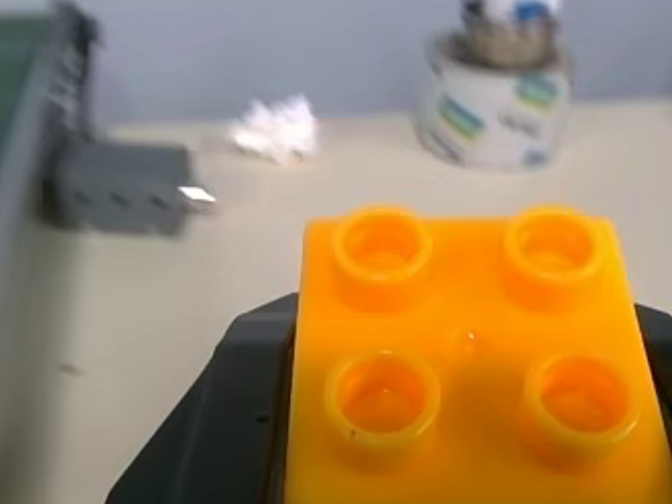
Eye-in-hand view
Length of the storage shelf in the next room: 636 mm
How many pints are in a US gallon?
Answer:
There are 8 US pints in a US gallon.
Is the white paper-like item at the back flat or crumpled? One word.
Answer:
Crumpled
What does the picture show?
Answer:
A dark gripper holds a yellow-orange studded toy block over a light-coloured table with a few blurry items behind it.
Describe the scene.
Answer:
A yellow-orange toy block with four hollow round studs is held between dark gripper fingers above a pale tabletop. In the blurry background there is a crumpled white piece of paper or tissue, a roll of printed tape with something sitting on it, and a grey device with a shiny metal tip. A plain greyish wall-like surface rises behind the table.
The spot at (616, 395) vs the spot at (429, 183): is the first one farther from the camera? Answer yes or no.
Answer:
No
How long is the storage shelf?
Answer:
The storage shelf is 636 mm long.
